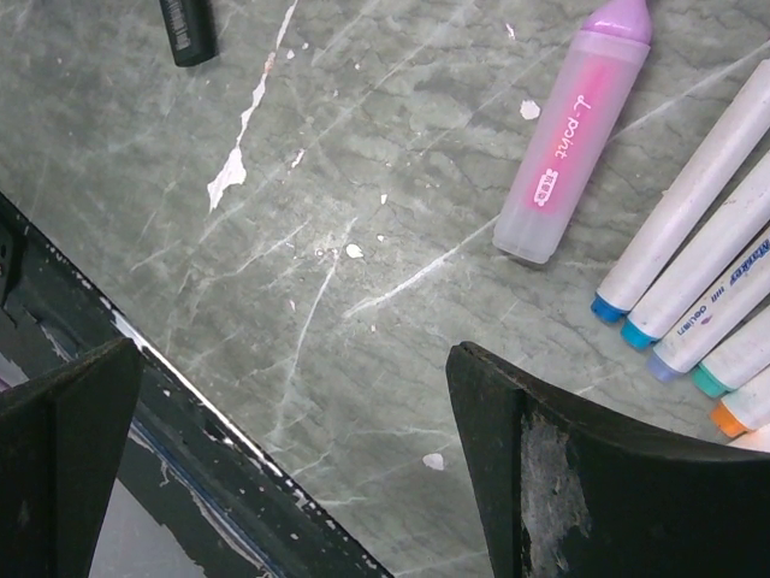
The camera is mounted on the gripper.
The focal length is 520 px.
Is the pink highlighter @ (606,54) leftward or rightward of the gripper?
=> right
fingers to the chunkier orange cap @ (723,418) how far
[inches] Digits only.
=> 5.9
how far till the fingertips are even with the pink highlighter @ (606,54)
[inches] Digits only.
=> 3.4
